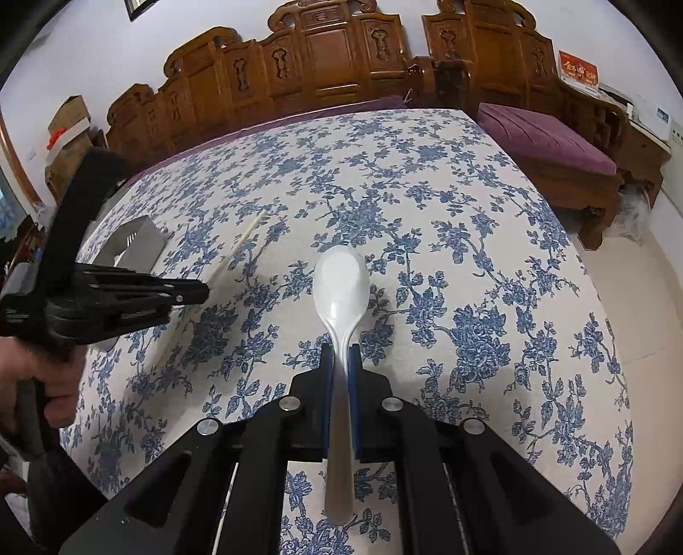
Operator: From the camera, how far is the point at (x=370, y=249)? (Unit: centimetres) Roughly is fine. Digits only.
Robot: 25
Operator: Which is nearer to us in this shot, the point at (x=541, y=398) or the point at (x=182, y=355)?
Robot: point at (x=541, y=398)
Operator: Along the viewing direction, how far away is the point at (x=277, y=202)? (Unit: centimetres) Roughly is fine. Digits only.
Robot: 33
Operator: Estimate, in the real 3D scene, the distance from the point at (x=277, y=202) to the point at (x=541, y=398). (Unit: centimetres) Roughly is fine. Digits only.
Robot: 36
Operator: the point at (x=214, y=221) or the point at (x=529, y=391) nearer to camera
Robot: point at (x=529, y=391)
